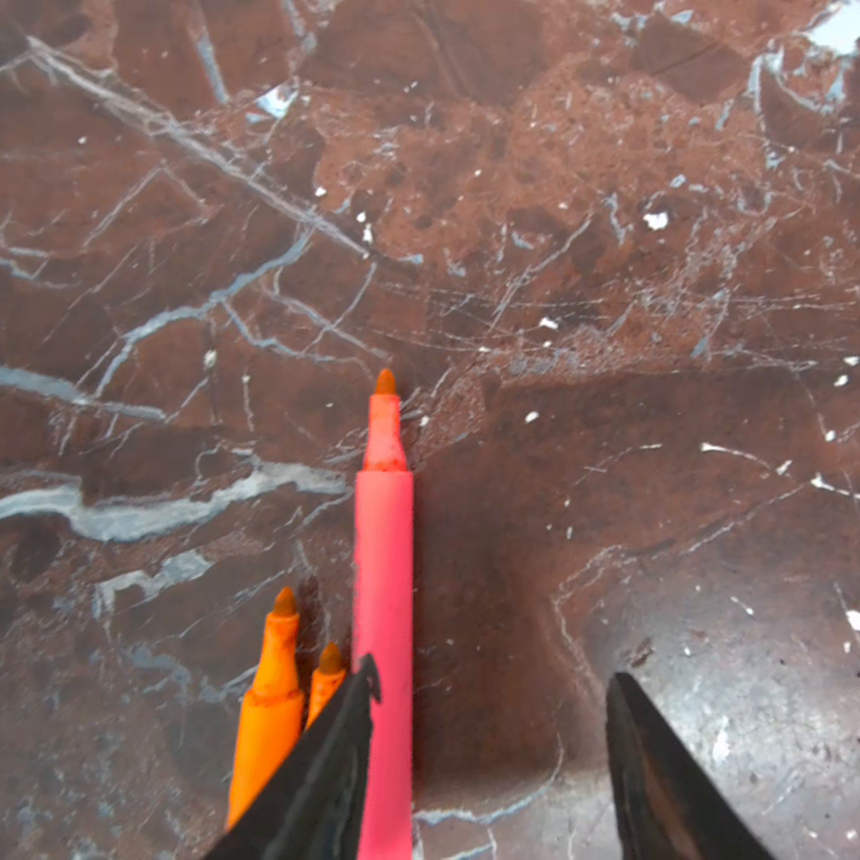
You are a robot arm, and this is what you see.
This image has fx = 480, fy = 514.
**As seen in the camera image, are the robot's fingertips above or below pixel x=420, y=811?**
Above.

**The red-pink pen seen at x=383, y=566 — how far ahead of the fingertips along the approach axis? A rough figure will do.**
4 cm.

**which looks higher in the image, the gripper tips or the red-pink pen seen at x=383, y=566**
The red-pink pen seen at x=383, y=566.

